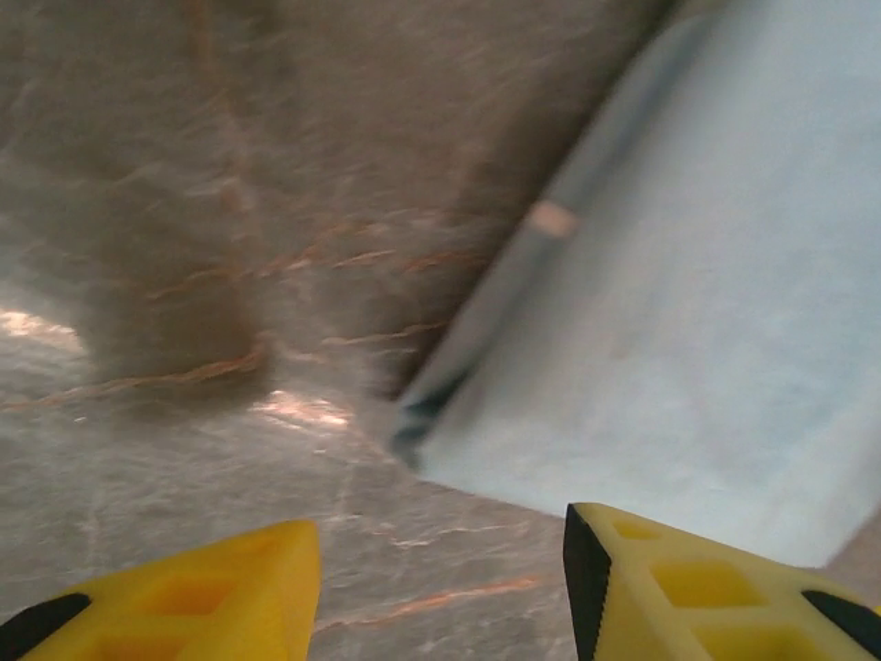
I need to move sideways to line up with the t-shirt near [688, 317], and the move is 56 millimeters right.
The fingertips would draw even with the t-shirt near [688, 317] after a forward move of 44 millimeters.
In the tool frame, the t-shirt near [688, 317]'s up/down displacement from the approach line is 21 millimeters up.
